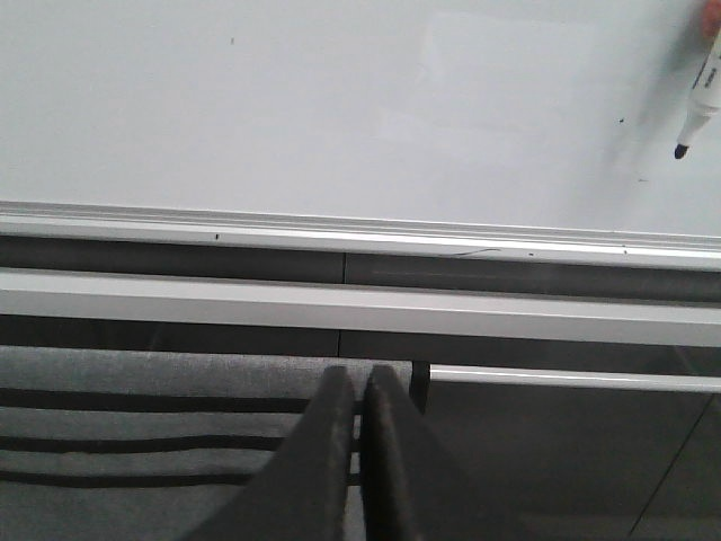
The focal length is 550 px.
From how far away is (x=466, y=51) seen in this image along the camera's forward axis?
24.1 cm

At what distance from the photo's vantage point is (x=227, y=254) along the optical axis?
307mm

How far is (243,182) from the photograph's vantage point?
27.7cm

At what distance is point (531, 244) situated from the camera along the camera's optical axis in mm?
296

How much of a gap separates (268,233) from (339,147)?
0.061m

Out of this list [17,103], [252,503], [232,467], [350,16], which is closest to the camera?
[252,503]

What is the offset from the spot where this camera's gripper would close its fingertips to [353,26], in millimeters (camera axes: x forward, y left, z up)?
(119, 3, 126)

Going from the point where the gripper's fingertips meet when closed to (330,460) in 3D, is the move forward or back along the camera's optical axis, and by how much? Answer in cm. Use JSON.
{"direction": "back", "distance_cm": 3.9}

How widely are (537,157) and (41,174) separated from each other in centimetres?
24.3

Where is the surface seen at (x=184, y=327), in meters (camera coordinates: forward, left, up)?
(0.333, 0.105, -0.047)

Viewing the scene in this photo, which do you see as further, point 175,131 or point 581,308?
point 581,308

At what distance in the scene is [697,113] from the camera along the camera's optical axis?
0.236 m

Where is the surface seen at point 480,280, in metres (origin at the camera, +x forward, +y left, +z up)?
(0.320, -0.069, -0.018)

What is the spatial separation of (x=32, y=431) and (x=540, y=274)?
0.340m

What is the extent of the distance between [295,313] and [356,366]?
0.049 m

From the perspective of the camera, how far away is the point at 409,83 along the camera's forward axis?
0.249 m

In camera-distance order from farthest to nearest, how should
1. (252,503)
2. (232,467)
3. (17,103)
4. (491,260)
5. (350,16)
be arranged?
(232,467) → (491,260) → (17,103) → (350,16) → (252,503)

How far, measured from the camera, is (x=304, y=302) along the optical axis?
317mm

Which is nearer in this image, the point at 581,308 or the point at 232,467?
the point at 581,308

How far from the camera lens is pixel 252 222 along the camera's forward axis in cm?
29.1

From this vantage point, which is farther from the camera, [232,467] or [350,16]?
[232,467]

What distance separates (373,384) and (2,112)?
243 millimetres

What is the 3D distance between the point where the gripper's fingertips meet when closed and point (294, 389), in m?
0.252

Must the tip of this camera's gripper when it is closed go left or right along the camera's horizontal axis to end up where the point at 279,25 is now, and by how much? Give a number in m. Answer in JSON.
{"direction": "left", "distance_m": 0.034}

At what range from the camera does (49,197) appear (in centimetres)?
28.2

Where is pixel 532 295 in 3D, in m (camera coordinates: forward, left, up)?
(0.329, -0.101, -0.028)

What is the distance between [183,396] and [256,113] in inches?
7.78
